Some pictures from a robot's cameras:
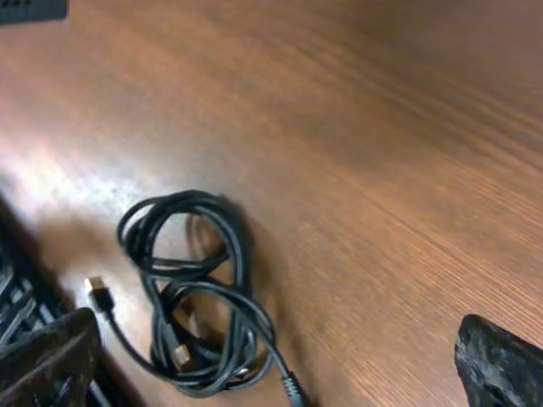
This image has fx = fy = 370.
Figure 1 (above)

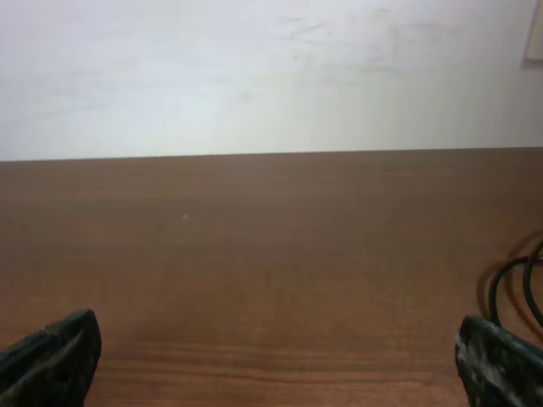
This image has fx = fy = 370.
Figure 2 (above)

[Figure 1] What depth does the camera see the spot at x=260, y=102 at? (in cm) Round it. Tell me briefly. Looks like 32 cm.
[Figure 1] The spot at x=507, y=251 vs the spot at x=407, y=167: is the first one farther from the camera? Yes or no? no
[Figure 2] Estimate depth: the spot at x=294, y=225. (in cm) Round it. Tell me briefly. Roughly 44 cm from the viewpoint.
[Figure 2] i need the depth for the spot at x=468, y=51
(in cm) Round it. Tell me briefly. Roughly 53 cm.
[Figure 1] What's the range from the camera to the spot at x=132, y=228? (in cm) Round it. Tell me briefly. 30 cm from the camera.
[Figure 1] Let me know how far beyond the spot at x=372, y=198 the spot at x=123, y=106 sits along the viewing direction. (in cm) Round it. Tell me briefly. About 13 cm.
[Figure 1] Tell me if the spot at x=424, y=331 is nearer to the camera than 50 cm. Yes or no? yes
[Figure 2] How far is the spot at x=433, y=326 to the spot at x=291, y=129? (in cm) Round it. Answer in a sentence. I'd say 39 cm.
